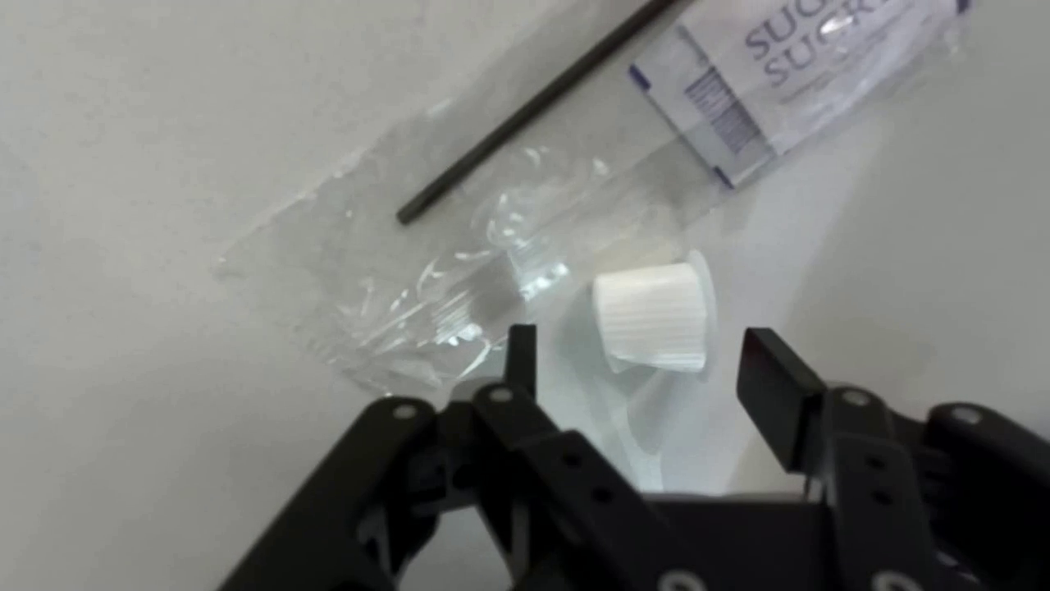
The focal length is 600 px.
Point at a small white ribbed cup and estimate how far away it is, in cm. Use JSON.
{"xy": [654, 302], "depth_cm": 14.9}
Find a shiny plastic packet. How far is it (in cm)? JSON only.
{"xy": [399, 298], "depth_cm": 15.8}
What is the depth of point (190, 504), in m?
0.187
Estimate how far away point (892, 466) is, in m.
0.094
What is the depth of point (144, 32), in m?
0.113
